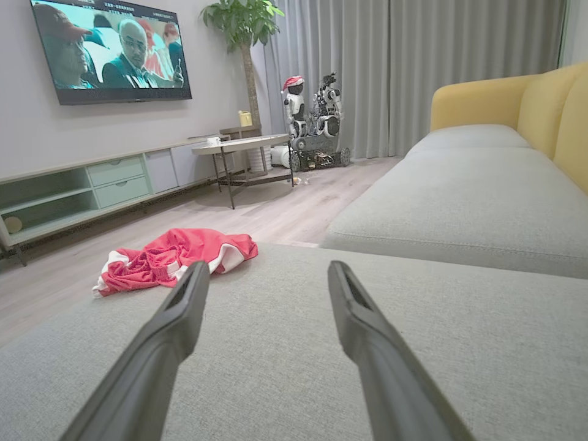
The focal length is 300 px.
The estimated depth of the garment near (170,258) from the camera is 0.50 metres.
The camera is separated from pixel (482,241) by 0.58 metres.
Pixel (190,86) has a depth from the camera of 2.95 metres.
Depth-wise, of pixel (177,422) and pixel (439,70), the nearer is pixel (177,422).
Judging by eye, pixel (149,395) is 0.06 metres from the camera.
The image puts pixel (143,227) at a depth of 2.04 metres.
